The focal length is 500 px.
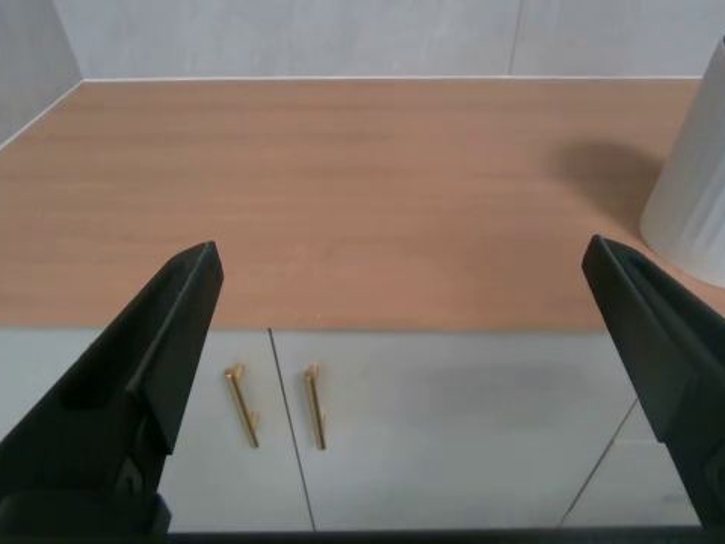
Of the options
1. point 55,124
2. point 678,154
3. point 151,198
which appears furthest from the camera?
point 55,124

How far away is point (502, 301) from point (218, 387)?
304mm

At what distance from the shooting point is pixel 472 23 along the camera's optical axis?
830mm

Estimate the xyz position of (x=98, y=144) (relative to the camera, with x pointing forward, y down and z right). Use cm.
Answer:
(70.6, -18.3, -37.7)

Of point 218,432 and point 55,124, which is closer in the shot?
point 218,432

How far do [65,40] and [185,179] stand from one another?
0.456 m

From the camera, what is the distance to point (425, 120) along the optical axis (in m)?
0.750

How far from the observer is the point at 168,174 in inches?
25.12

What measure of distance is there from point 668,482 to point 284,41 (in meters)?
0.945

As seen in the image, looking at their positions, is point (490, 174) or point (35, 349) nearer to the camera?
point (35, 349)

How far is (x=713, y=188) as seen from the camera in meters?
0.426

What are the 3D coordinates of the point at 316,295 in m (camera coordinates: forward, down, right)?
(0.464, 0.022, -0.044)

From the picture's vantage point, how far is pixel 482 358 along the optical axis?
1.586 ft

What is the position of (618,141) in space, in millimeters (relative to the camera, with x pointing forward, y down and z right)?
(691, -185, 361)

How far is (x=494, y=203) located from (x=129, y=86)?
687 mm

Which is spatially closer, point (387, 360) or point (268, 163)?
point (387, 360)

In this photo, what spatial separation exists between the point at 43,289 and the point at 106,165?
24.1 cm

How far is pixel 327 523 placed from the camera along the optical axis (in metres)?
0.840

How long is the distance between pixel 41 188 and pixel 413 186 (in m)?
0.465

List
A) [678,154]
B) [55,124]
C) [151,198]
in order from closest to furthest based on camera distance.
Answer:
[678,154], [151,198], [55,124]

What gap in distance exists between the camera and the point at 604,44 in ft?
2.791

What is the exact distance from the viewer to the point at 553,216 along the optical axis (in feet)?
1.815

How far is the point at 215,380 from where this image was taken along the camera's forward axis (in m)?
0.510
